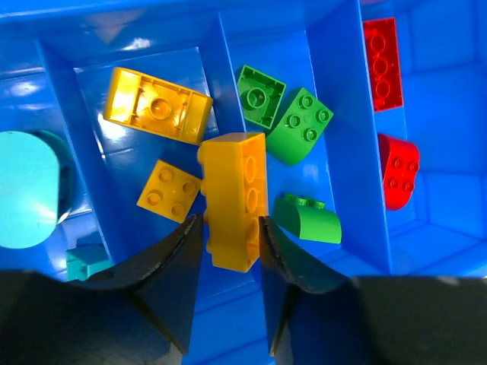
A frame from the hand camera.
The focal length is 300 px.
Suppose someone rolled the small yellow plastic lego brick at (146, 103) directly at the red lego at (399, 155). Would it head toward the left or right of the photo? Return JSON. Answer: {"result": "right"}
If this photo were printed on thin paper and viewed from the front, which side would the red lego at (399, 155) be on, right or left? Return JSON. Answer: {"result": "right"}
